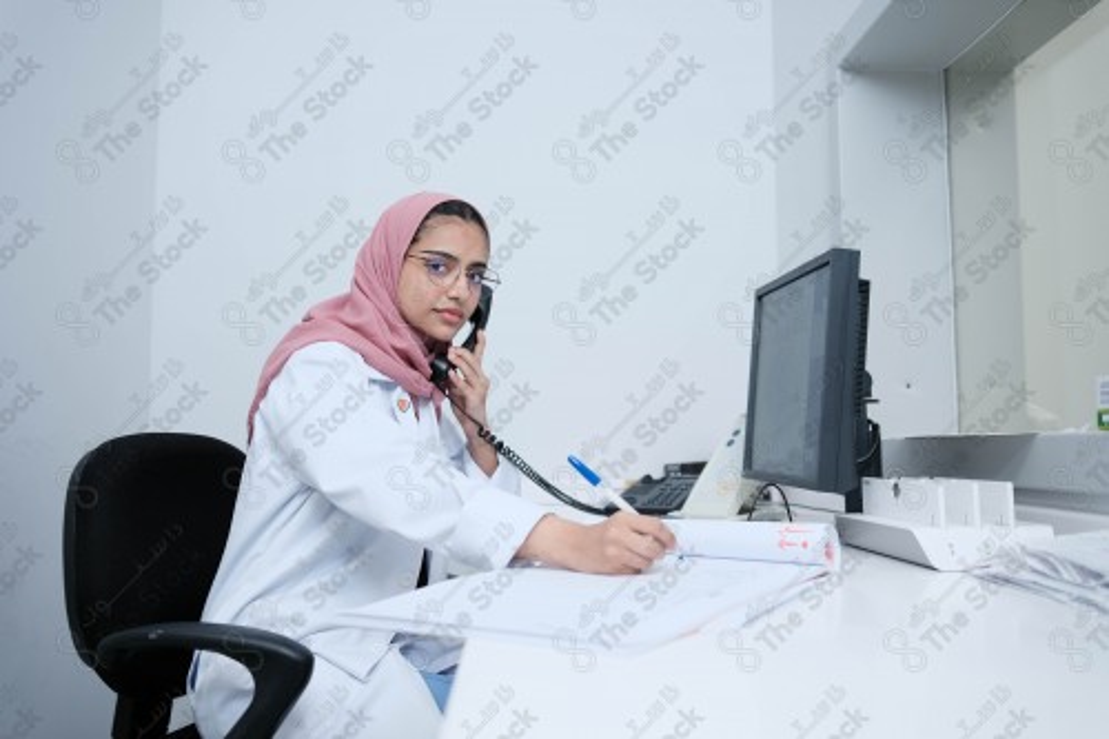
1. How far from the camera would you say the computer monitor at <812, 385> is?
~118 centimetres
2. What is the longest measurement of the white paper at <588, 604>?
~47 centimetres
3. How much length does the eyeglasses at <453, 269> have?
~15 centimetres
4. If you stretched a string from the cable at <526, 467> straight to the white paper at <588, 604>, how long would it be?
~66 centimetres
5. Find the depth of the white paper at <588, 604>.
~90 centimetres
